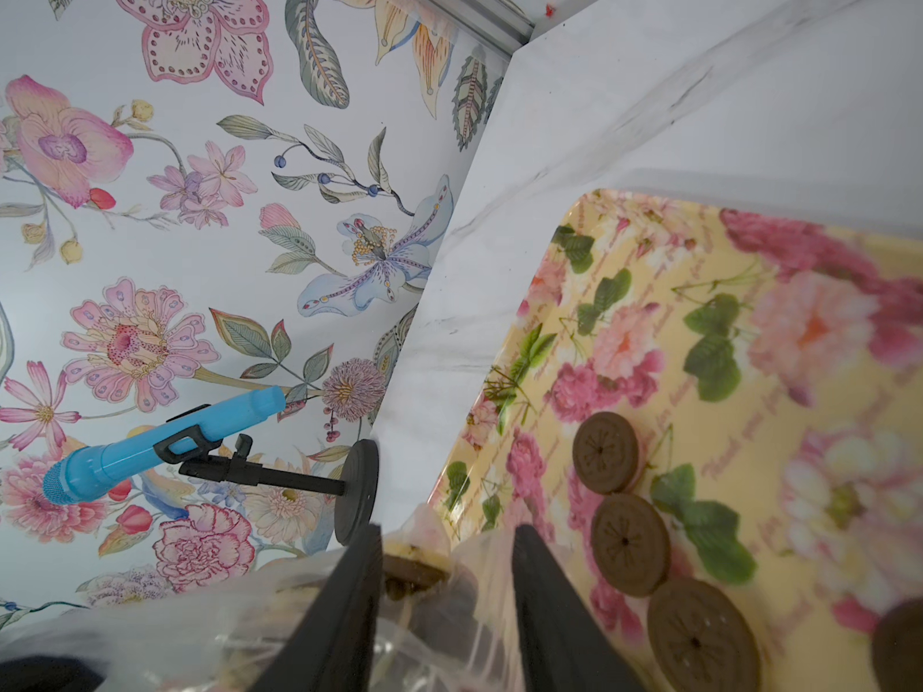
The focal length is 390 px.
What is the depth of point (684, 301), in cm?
14.9
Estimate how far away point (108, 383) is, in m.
0.451
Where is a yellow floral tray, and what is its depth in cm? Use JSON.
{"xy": [799, 356], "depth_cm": 11.2}
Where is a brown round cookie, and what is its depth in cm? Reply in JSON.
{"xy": [699, 632], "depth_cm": 10.9}
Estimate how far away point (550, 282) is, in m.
0.220
